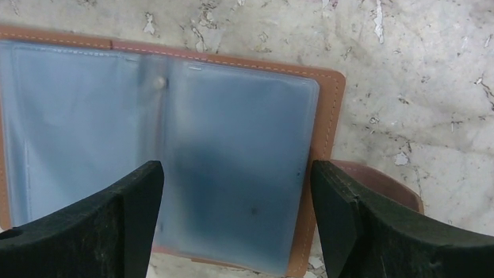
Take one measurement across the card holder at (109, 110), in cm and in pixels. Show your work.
Real size ≈ 14.7 cm
Opposite edges: (3, 128), (303, 178)
Apparent size = sqrt((303 - 3)^2 + (178 - 128)^2) = 304 px
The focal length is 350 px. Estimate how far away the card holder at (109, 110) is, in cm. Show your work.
Depth = focal length * real size / apparent size = 350 * 14.7 / 304 = 16.9 cm
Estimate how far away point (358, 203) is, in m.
0.09
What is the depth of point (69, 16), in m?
0.15
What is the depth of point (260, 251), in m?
0.17
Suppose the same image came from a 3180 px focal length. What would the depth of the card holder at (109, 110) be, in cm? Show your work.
Depth = focal length * real size / apparent size = 3180 * 14.7 / 304 = 153.8 cm
